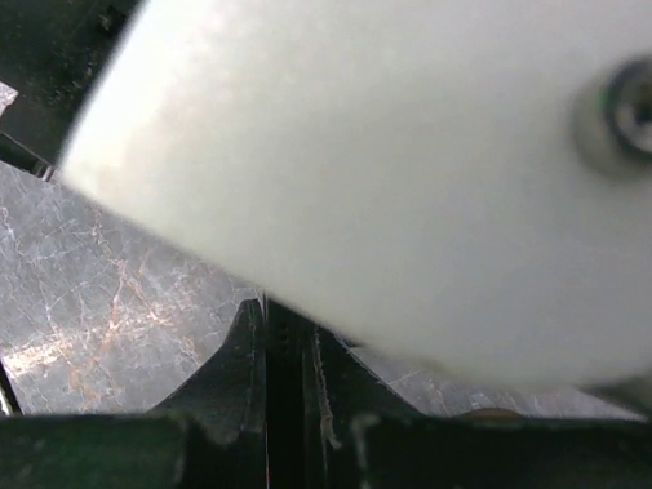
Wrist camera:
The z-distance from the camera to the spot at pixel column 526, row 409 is 41.2 cm.
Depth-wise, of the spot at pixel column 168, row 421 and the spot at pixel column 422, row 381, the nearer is the spot at pixel column 168, row 421.
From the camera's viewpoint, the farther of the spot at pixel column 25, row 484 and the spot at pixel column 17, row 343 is the spot at pixel column 17, row 343.
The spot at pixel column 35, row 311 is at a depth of 35.8 cm.
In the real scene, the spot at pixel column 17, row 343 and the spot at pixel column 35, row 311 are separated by 2.5 cm, point to point.
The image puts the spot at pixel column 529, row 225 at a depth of 4.7 cm.
